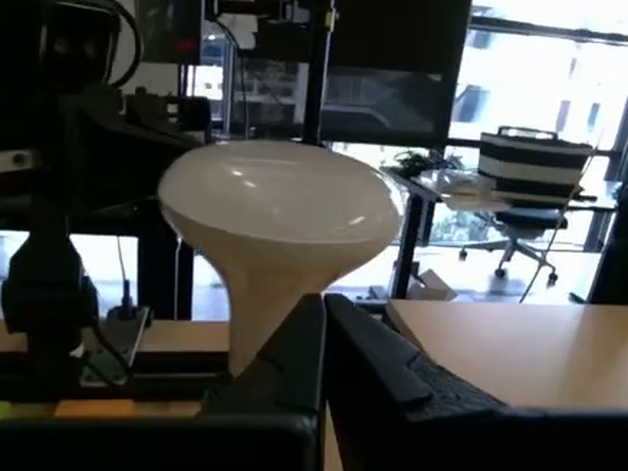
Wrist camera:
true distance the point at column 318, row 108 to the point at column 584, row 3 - 2.93 metres
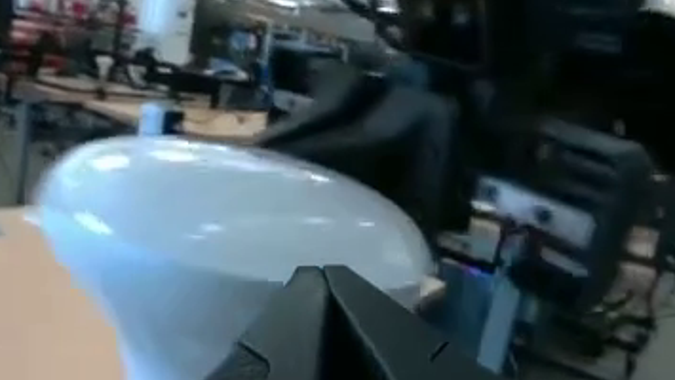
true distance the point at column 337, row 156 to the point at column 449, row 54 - 0.06 metres
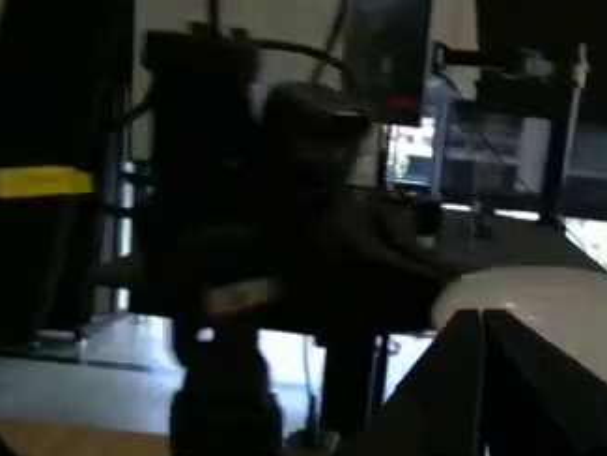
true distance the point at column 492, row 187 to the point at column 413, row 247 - 2.93 metres
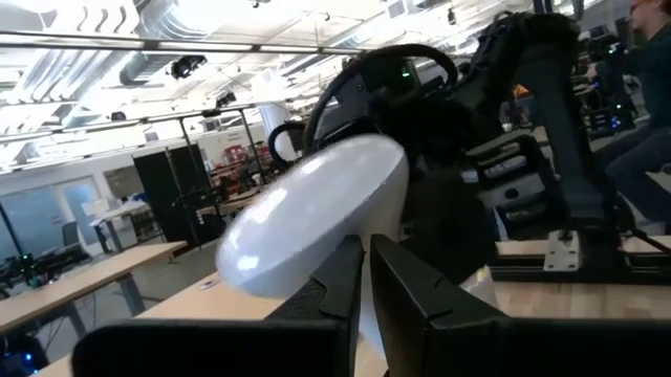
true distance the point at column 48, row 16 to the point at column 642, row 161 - 4.24 metres
